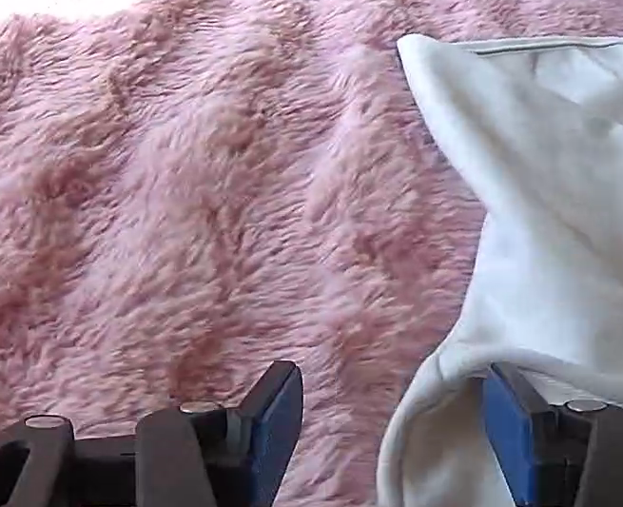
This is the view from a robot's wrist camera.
<question>Distance of the pink fluffy bedspread seen at [64, 145] from camera < 0.1 m?
a. No
b. Yes</question>
<answer>a</answer>
<question>Distance of point [183, 163] from camera < 0.1 m?
a. No
b. Yes</question>
<answer>a</answer>
<question>Distance of point [314, 343] from camera < 0.4 m?
a. No
b. Yes</question>
<answer>b</answer>
<question>Distance of point [589, 229] from camera < 0.17 m?
a. No
b. Yes</question>
<answer>a</answer>
<question>Distance of point [89, 191] from camera < 0.41 m?
a. No
b. Yes</question>
<answer>b</answer>
<question>Distance of point [125, 217] from camera < 0.2 m?
a. Yes
b. No</question>
<answer>b</answer>
<question>Length of the straight line joining point [42, 267] and the pink fluffy bedspread seen at [64, 145]?
a. 0.205 m
b. 0.120 m
c. 0.041 m
d. 0.070 m</question>
<answer>d</answer>
